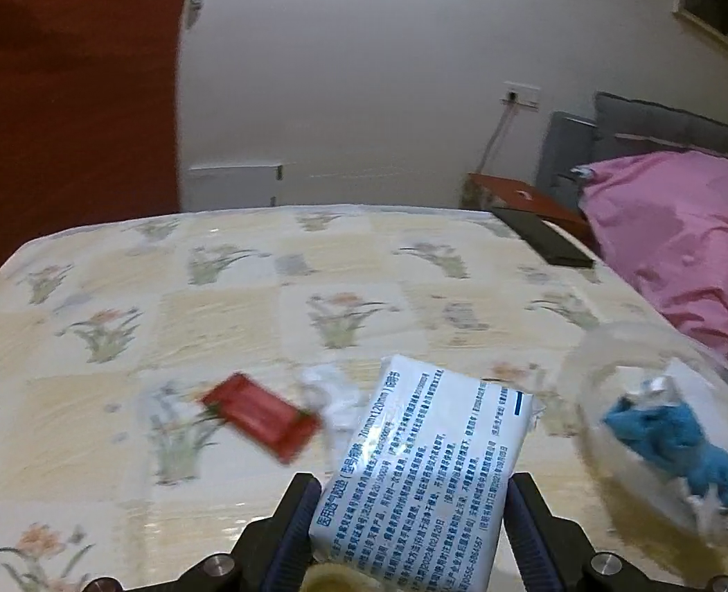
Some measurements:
> Give me the range from the camera to the red packet at (260,416). (Unit: m)
0.239
> Of the bench at (67,382) and the spot at (494,32), which lies nearer to the camera?
bench at (67,382)
> What's the range from the camera to the spot at (564,516), in m?
0.200
> Relative to the camera, is the spot at (187,552) nearer than the spot at (616,346)?
yes
